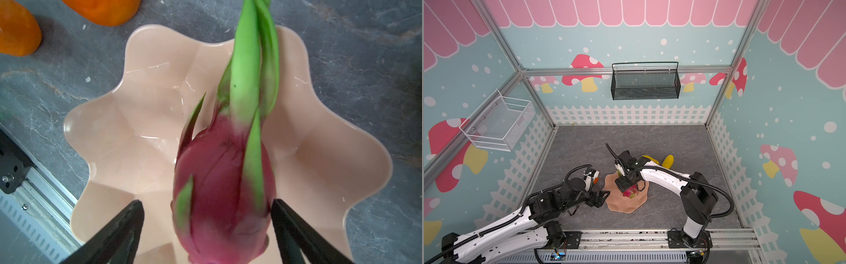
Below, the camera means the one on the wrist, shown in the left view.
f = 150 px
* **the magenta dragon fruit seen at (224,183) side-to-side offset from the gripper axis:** right 1.1 centimetres
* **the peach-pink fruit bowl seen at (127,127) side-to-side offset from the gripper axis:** left 8.2 centimetres
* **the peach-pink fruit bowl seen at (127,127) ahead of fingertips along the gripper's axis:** 7.7 centimetres
